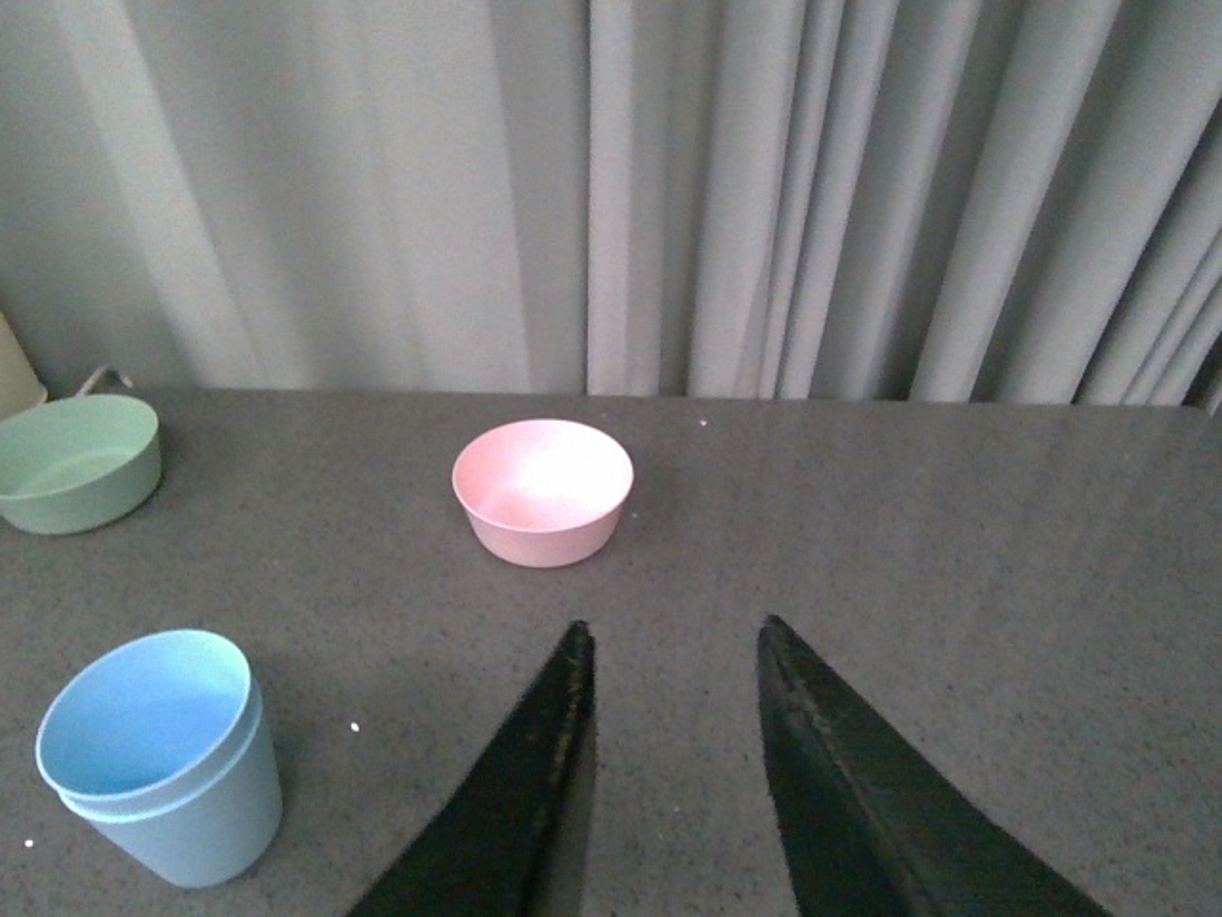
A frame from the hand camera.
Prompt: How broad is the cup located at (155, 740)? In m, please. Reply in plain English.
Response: roughly 0.106 m

